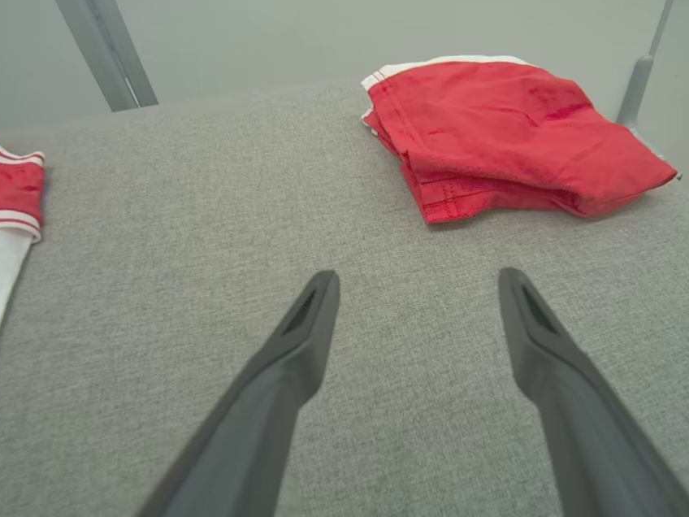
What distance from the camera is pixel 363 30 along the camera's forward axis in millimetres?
664

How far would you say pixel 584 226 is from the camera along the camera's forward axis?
215 mm

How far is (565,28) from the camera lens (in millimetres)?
688

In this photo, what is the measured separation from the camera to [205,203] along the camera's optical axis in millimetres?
258

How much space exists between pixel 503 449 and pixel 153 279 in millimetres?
182

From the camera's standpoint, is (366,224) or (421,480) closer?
(421,480)

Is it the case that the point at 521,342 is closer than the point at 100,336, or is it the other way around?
the point at 521,342

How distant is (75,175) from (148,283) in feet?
0.461

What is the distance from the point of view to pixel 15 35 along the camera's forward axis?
23.89 inches

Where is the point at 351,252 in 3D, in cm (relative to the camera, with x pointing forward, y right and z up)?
(21.7, 0.4, 0.3)

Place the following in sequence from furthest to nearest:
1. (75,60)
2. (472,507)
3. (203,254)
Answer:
(75,60) → (203,254) → (472,507)

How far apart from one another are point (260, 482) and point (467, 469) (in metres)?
0.105

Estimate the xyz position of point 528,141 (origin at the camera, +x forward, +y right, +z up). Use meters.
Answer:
(0.237, 0.115, 0.074)

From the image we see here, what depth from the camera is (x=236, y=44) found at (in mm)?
660

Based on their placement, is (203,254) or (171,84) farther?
(171,84)

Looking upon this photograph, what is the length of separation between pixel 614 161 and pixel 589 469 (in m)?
0.218

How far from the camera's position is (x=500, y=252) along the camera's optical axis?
20.7 centimetres

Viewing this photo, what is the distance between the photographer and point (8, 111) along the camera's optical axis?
67.7cm

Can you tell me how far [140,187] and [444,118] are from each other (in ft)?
0.657

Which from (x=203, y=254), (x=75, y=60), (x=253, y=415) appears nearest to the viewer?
(x=253, y=415)

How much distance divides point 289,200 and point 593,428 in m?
0.216

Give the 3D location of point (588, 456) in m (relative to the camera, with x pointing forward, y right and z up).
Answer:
(0.059, 0.038, -0.031)

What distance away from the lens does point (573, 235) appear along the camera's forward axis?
21.1 cm
